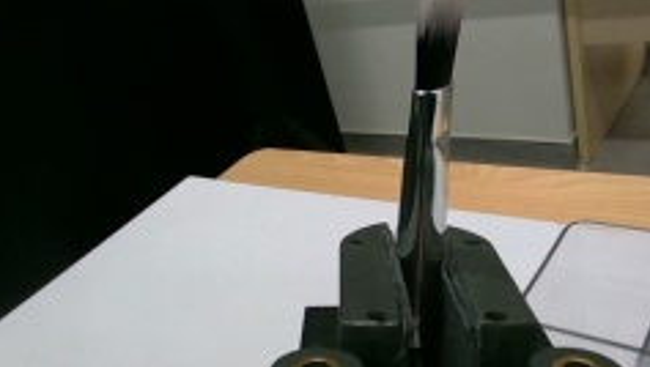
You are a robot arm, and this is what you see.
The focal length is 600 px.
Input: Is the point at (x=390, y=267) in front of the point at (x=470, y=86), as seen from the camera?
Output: yes
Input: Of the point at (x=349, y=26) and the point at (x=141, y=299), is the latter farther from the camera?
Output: no
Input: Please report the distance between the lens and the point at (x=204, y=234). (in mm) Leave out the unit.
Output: 537
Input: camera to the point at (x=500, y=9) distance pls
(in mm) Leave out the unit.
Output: 1442
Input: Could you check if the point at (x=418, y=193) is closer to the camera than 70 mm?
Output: no
